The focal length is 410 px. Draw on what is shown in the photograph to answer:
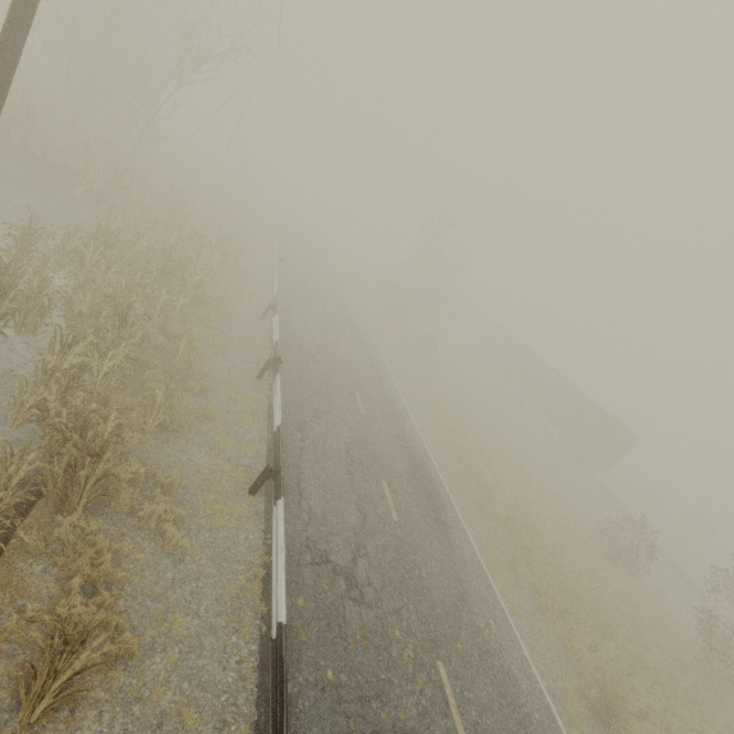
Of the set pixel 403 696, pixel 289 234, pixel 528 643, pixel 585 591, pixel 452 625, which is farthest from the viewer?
pixel 289 234

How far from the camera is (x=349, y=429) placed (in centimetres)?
1397

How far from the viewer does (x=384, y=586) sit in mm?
8972

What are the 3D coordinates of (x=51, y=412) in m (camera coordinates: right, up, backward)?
(-5.36, -0.77, -7.13)

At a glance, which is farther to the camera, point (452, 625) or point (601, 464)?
point (601, 464)

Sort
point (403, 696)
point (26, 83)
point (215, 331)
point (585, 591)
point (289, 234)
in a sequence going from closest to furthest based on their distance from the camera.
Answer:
point (403, 696), point (215, 331), point (585, 591), point (26, 83), point (289, 234)

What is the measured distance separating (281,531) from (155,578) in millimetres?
2047

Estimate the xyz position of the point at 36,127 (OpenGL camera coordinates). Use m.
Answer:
(-13.33, 9.70, -16.85)

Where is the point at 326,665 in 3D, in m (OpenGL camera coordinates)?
(-0.65, -4.91, -6.77)

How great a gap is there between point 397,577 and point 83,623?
626cm

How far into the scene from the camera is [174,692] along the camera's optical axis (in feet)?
17.8

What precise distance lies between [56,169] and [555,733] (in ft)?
81.8

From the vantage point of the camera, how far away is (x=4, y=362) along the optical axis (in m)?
8.29

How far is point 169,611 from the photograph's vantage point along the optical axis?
618 centimetres

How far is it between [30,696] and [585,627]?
1557 centimetres

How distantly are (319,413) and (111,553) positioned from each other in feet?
25.2

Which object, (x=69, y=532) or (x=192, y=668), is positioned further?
(x=69, y=532)

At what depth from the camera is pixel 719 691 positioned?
15.8 meters

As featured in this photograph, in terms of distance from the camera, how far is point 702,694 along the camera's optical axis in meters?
14.1

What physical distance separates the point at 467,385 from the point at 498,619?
24.1m

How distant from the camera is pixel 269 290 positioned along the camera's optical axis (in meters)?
21.3

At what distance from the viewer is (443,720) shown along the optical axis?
7.20 m

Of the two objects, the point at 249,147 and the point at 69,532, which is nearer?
the point at 69,532
